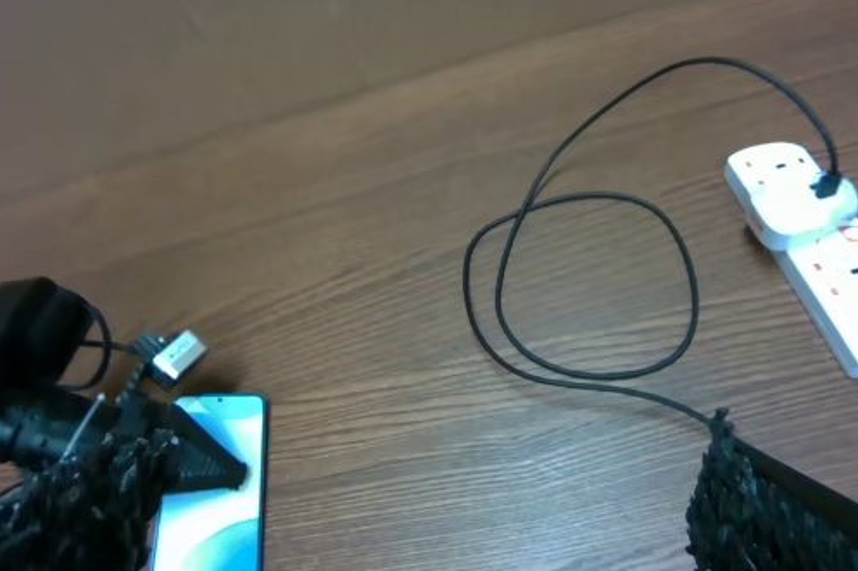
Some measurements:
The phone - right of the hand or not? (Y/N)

N

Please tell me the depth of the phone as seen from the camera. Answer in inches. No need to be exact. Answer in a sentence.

It's roughly 17 inches from the lens.

